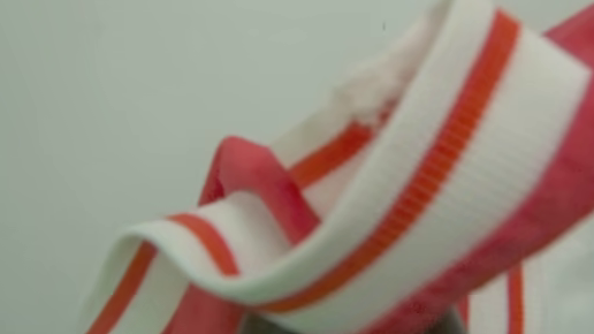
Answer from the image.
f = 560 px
1. what is distance of the spot at (x=302, y=85) to the camera
Roughly is fine.
29in
2. what is distance of the spot at (x=58, y=268) to the camera
Roughly is fine.
27in
3. what is distance of the spot at (x=173, y=35) to the camera
Roughly is fine.
25in
4. what is distance of the spot at (x=15, y=184) to the camera
Roughly is fine.
25in
